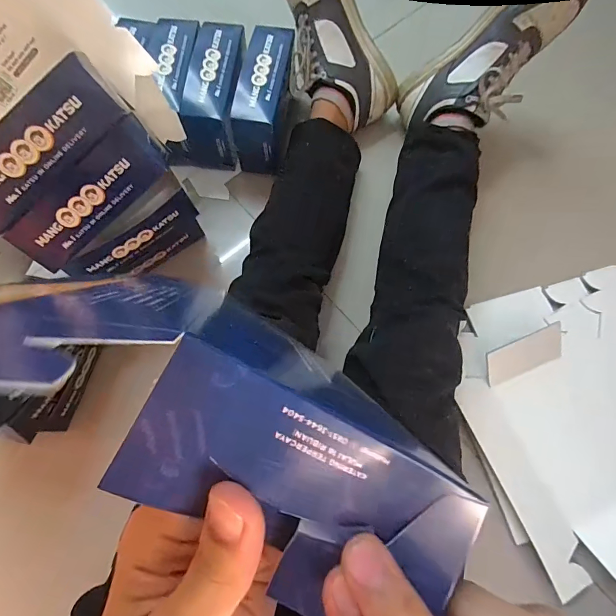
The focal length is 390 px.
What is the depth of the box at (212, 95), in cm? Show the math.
Edge pixels: (216, 22), (205, 167)
Actual span ≈ 22.7 cm
Apparent span = √((216 − 205)² + (167 − 22)²) = 145 px
Depth = focal length × actual span ÷ apparent span = 390 × 22.7 ÷ 145 = 61.1 cm
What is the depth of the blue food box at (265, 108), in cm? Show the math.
Edge pixels: (265, 25), (256, 173)
Actual span ≈ 23.3 cm
Apparent span = √((265 − 256)² + (173 − 25)²) = 148 px
Depth = focal length × actual span ÷ apparent span = 390 × 23.3 ÷ 148 = 61.4 cm
